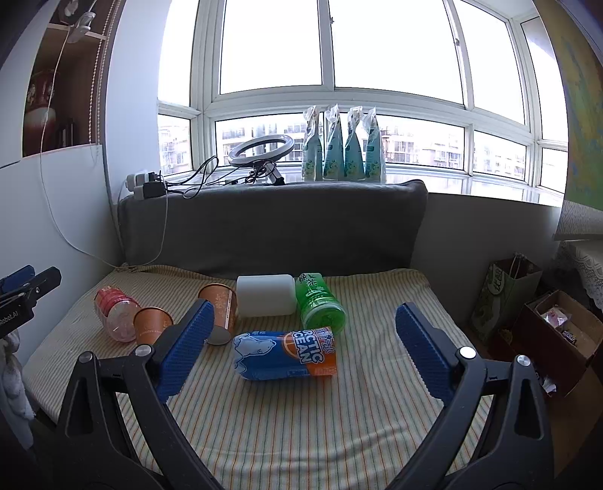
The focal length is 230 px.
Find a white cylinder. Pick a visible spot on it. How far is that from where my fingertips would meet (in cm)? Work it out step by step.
Where the fingertips would meet: at (305, 302), depth ~ 12.9 cm
White cylinder: at (260, 295), depth ~ 36.2 cm
Ahead = object depth - fingertip depth = 36.2 - 12.9 = 23.3 cm
Right of the fingertips ~ -7.0 cm
Down from the fingertips ~ 5.6 cm
Straight-line distance = sqrt(ahead**2 + right**2 + down**2) = sqrt(23.3**2 + (-7.0)**2 + 5.6**2) = 25.0 cm
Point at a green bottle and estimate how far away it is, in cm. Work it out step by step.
Location: (321, 308)
Edges: (300, 308), (337, 299)
Size in the image = sqrt((337 - 300)**2 + (308 - 299)**2) = 38 px
Real size ~ 5.7 cm
Distance = focal length * real size / size in the image = 230 * 5.7 / 38 = 34.5 cm
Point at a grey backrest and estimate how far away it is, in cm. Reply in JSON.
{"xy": [329, 228], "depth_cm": 52.1}
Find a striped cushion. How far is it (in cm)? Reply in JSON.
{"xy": [348, 429], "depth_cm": 18.7}
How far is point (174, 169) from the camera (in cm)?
102.0
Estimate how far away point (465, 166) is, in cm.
116.4
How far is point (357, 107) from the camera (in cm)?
59.3
